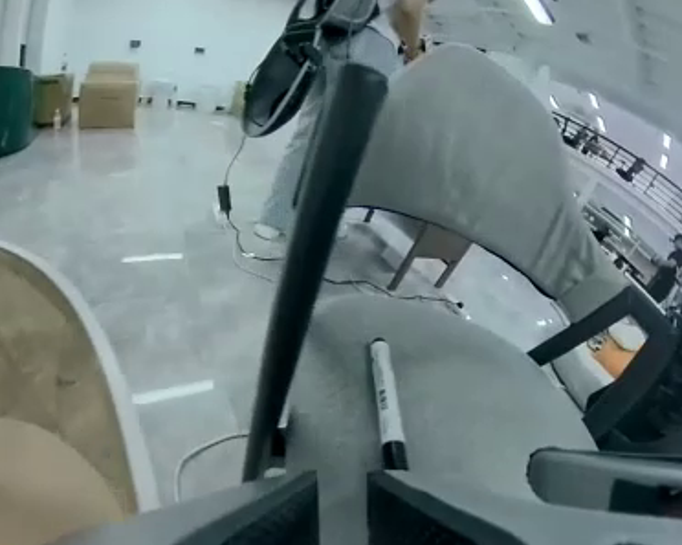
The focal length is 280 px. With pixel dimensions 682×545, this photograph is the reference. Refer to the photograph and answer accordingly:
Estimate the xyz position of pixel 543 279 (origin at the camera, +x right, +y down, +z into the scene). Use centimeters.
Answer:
(34.5, -0.2, 42.0)

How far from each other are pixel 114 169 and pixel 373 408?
2103 mm

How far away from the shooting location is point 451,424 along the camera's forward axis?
0.204 meters

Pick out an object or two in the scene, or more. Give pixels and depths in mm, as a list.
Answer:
- black-and-white marker (385, 402): 185 mm

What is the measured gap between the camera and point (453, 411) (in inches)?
8.58

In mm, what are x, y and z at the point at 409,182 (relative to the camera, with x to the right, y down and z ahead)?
(92, -124, 378)

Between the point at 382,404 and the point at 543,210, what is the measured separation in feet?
1.409

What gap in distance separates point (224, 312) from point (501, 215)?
2.519 ft

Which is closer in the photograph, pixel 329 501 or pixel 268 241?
pixel 329 501

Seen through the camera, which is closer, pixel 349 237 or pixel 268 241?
pixel 268 241

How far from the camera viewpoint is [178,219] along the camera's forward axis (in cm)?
120.9

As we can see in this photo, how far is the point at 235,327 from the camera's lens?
789 millimetres

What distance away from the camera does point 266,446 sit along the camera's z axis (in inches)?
6.37

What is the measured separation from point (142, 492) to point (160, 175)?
1.966 meters

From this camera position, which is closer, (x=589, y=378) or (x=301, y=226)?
(x=301, y=226)

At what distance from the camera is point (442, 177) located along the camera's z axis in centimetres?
39.7

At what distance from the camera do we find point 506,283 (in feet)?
7.444

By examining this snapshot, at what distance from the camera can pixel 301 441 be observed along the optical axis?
0.159 metres
